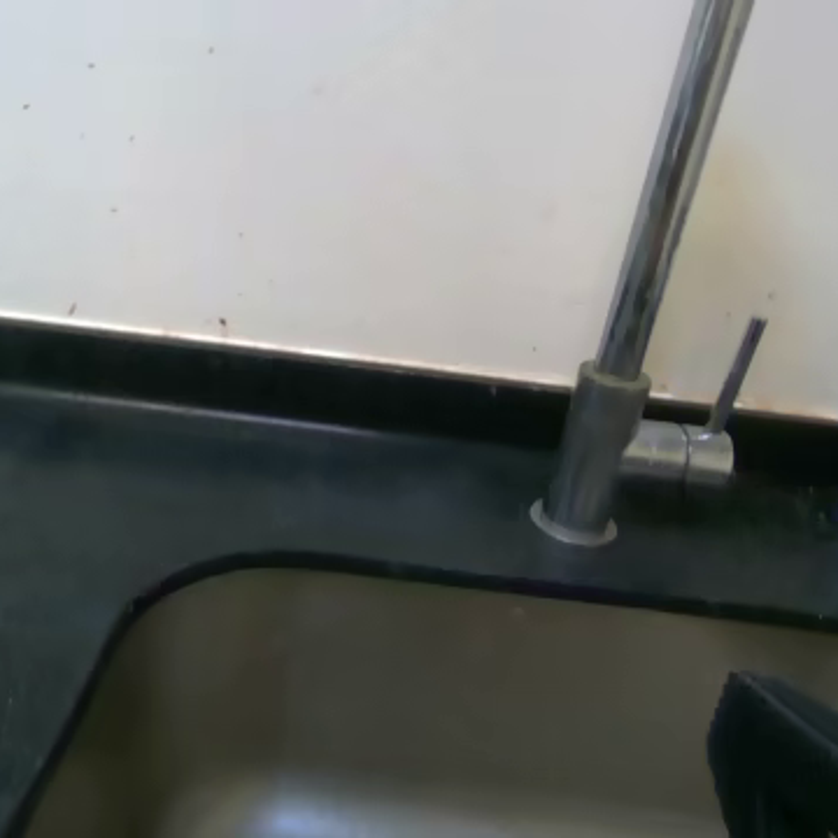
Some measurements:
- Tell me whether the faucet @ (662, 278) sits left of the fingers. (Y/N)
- N
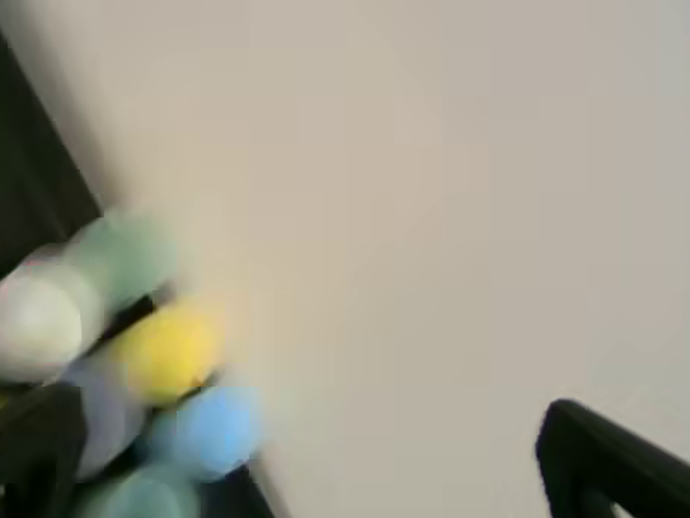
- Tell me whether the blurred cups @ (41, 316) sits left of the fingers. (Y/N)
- Y
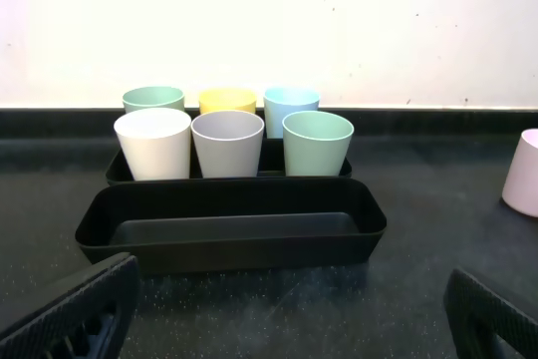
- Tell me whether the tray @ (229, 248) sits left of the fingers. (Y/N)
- Y
